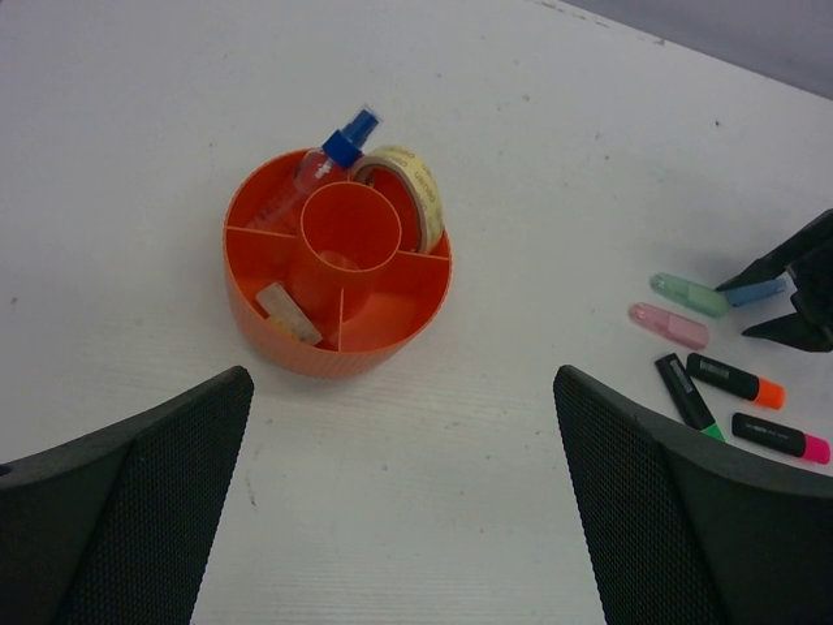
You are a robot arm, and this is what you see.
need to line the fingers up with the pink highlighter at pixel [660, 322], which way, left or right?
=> Right.
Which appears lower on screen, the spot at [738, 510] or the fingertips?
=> The spot at [738, 510].
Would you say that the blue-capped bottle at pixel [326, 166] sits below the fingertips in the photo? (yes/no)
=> No.
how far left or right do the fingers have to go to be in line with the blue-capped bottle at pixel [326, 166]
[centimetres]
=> 5 centimetres left.
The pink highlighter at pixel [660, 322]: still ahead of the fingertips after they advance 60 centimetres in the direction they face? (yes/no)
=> No.
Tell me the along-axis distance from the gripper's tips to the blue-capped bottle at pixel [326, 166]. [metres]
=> 0.21 metres.
